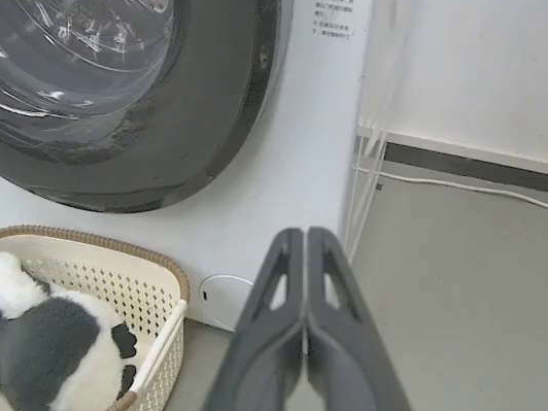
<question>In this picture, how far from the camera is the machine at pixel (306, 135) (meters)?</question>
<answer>0.450</answer>
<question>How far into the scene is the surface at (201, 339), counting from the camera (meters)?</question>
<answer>0.691</answer>
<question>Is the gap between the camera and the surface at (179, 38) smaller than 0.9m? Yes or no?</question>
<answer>Yes.</answer>
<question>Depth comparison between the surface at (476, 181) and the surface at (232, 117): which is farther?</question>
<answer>surface at (476, 181)</answer>
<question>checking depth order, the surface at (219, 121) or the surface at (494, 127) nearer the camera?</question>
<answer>surface at (219, 121)</answer>
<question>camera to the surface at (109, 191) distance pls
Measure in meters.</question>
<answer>0.514</answer>
